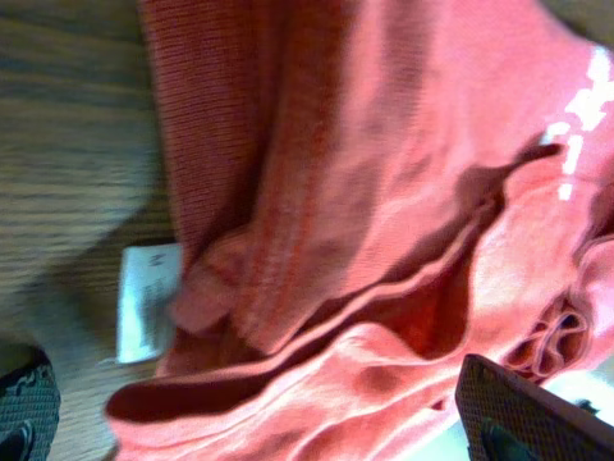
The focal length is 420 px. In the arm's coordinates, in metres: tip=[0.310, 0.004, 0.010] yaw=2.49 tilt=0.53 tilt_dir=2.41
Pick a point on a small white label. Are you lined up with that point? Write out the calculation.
Small white label: pixel (146, 301)
Where the gripper would land: (243, 361)
Gap right in the image ~ -0.016 m
Gap up in the image ~ 0.011 m
Image right, in the arm's axes = (cos(yaw), sin(yaw)) = (cos(2.49), sin(2.49)) = (-0.795, 0.606)
Image up, in the arm's axes = (-sin(yaw), cos(yaw)) = (-0.606, -0.795)
Move = gap right * image right + gap up * image up = -0.016 * (-0.795, 0.606) + 0.011 * (-0.606, -0.795) = (0.006, -0.018) m
Goal = tip + move = (0.310, 0.004) + (0.006, -0.018) = (0.316, -0.014) m
Length of the move = sqrt(0.006**2 + (-0.018)**2) = 0.019 m
Lined up (within 0.02 m)? 0.019 < 0.02, so yes
